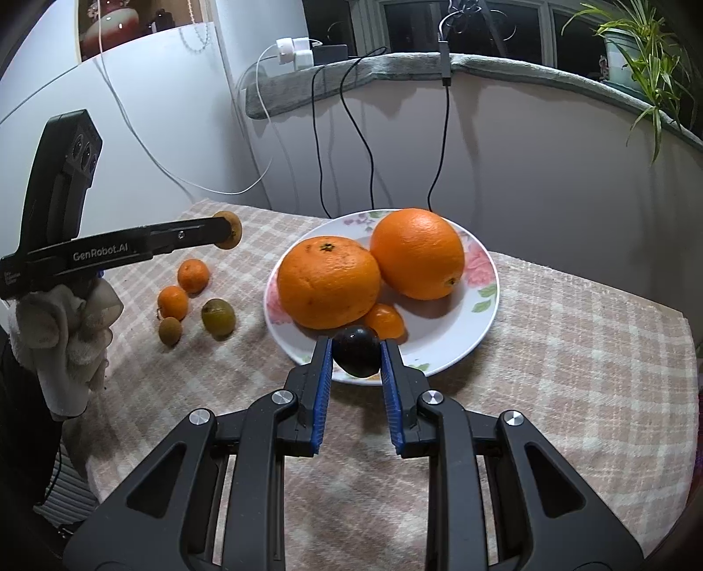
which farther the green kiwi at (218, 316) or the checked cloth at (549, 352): the green kiwi
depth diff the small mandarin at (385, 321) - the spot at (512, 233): -21.1 centimetres
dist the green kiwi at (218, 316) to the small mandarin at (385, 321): 14.0 centimetres
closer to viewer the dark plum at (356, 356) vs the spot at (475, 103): the dark plum at (356, 356)
